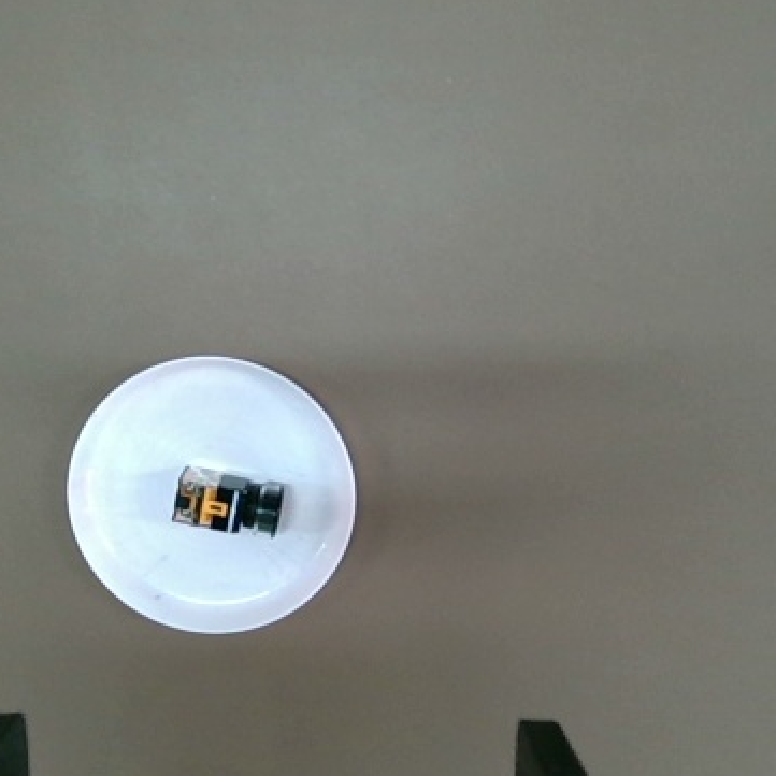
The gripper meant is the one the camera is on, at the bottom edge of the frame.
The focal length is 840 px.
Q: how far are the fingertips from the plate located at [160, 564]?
0.405 metres
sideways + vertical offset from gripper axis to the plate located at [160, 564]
0.101 metres left, 0.069 metres down
